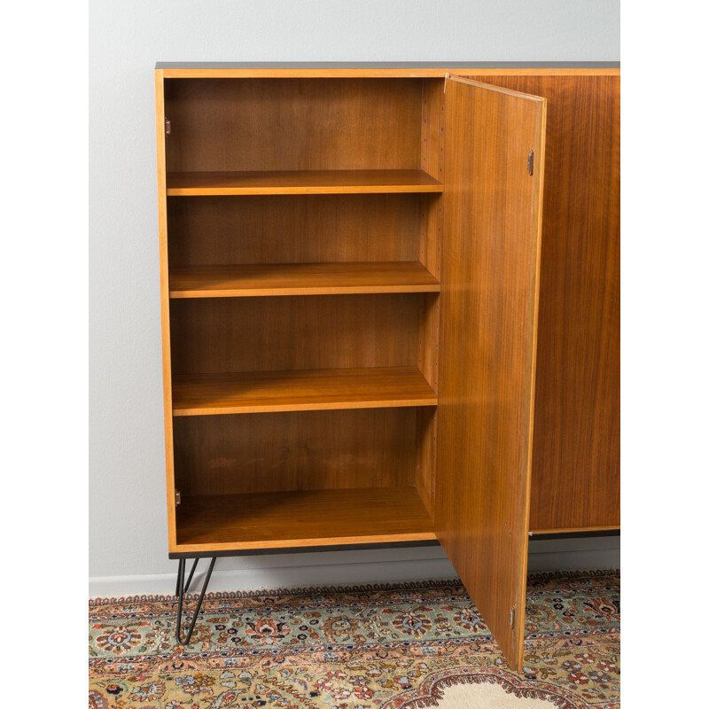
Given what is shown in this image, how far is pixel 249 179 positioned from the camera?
2248mm

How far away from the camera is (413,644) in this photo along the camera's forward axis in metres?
2.39

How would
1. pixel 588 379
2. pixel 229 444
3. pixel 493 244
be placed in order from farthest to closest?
pixel 229 444
pixel 588 379
pixel 493 244

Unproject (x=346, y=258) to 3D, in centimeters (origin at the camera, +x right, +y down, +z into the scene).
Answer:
(-2, -30, 249)

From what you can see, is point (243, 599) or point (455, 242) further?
point (243, 599)

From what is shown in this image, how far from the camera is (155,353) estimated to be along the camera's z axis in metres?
2.52

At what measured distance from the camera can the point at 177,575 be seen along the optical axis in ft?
8.79

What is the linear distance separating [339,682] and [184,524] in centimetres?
63

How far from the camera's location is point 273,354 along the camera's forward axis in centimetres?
254

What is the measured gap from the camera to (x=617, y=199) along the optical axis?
2080 millimetres

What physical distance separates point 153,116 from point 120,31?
0.25 m

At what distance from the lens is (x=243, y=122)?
7.75 ft

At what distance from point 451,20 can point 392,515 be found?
4.91 ft

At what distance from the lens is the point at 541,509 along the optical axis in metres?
2.27

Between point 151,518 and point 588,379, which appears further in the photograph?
point 151,518

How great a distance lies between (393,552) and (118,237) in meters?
1.38

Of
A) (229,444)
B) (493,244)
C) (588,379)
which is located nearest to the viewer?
(493,244)

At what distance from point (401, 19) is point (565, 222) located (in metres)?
0.83

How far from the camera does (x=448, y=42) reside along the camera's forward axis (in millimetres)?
2422

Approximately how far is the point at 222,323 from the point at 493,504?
3.51 feet

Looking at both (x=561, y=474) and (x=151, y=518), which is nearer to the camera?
(x=561, y=474)

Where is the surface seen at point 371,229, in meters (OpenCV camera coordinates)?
(0.05, -0.38, 2.48)

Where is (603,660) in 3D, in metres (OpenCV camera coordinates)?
(0.71, 0.88, 2.32)
